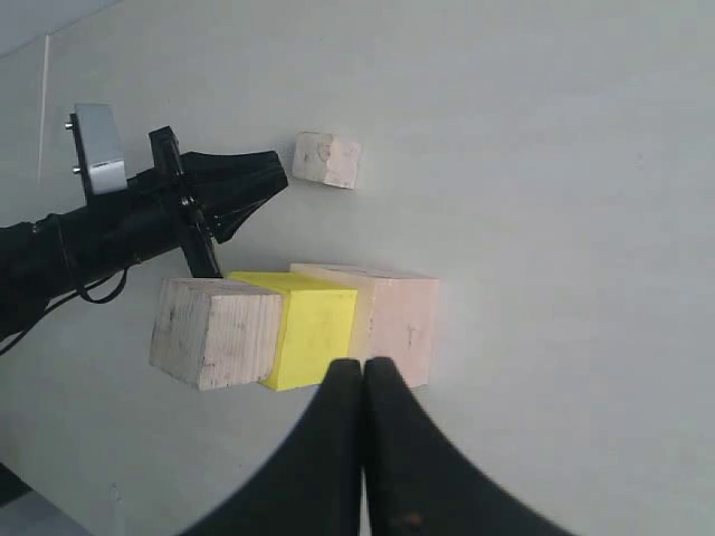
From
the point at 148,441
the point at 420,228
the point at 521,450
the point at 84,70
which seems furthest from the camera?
the point at 84,70

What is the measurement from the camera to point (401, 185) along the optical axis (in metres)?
0.452

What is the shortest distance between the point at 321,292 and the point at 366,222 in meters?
0.135

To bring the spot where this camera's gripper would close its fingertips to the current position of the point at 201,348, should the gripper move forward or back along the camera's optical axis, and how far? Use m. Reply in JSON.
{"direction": "forward", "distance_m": 0.173}

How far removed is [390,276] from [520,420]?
0.133 metres

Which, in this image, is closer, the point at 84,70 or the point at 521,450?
the point at 521,450

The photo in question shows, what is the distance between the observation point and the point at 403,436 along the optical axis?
0.084 metres

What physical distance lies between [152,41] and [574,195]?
0.575 meters

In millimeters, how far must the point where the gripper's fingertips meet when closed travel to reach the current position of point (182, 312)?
211

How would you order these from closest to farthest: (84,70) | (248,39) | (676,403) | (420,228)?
(676,403) → (420,228) → (248,39) → (84,70)

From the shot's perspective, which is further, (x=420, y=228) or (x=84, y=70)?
(x=84, y=70)

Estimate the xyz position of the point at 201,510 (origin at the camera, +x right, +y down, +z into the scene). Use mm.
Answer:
(-162, 279, 584)

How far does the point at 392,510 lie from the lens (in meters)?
0.065

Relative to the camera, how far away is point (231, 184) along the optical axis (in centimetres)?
40.5

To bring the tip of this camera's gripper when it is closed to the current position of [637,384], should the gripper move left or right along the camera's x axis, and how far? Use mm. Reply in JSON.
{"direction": "right", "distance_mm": 169}

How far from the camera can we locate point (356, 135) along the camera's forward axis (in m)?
0.486

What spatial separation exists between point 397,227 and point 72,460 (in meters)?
0.611

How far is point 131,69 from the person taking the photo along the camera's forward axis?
2.408ft

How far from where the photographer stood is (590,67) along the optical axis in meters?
0.365

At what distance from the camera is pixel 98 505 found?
2.342 ft

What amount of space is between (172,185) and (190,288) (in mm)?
112

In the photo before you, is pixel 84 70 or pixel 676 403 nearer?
pixel 676 403

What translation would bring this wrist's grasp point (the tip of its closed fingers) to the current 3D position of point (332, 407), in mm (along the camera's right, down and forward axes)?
(-6, -6, -27)

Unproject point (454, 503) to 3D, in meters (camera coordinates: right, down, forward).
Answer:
(0.012, 0.031, 0.067)

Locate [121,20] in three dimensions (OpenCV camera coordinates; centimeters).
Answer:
(-32.1, -30.8, 76.0)

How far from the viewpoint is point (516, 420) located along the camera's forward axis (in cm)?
38.1

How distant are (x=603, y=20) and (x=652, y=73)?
5.0 centimetres
